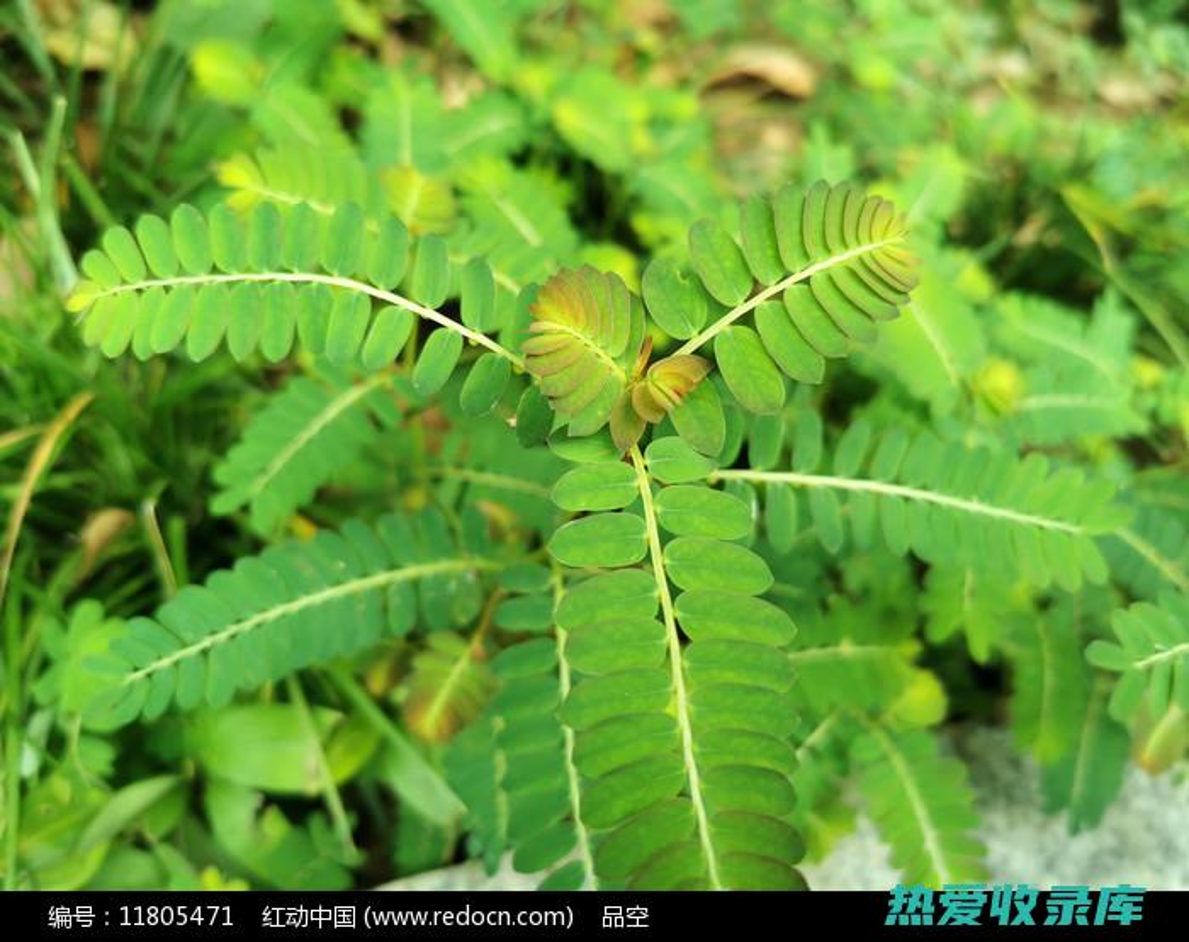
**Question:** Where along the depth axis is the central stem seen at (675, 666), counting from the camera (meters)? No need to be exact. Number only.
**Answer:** 0.17

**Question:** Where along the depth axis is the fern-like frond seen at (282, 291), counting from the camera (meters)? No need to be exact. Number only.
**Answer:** 0.19

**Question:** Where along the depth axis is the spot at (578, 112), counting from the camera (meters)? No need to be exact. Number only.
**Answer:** 0.27

